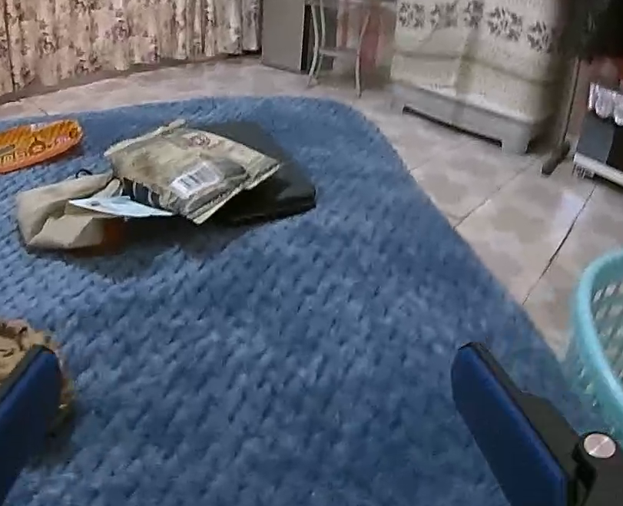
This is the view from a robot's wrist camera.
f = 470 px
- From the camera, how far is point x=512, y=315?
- ~285 mm.
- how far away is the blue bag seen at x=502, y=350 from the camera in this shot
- There isn't a blue bag in this view.
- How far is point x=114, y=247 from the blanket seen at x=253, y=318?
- ~113 mm.
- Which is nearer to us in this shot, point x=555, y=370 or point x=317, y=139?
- Point x=555, y=370.
